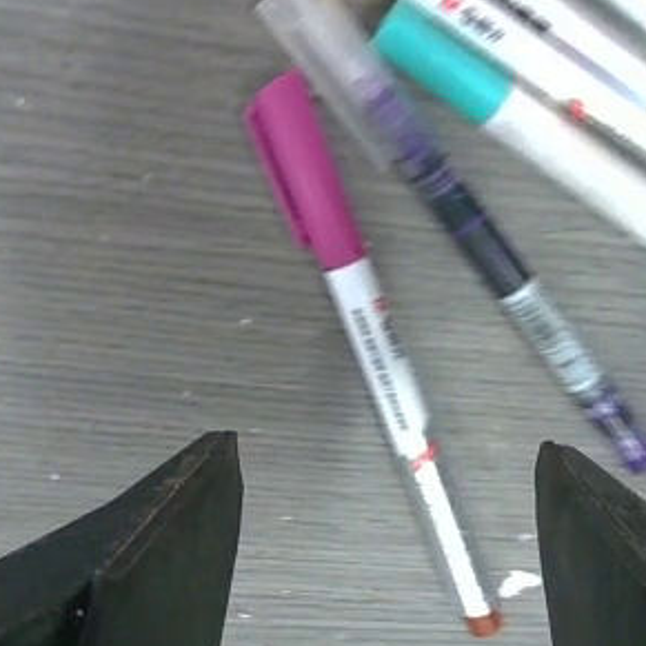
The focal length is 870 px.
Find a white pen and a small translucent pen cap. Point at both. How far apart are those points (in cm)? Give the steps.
White pen: pixel (482, 94), depth ≈ 18.6 cm
Small translucent pen cap: pixel (305, 12), depth ≈ 18.2 cm
Difference in the image plane ≈ 4.1 cm
Depth difference = 18.6 - 18.2 = 0.4 cm
Total distance = sqrt(difference in the image plane^2 + depth difference^2) = sqrt(4.1^2 + 0.4^2) = 4.1 cm
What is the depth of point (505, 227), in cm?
20.4
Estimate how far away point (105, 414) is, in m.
0.20
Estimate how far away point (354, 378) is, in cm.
20.5
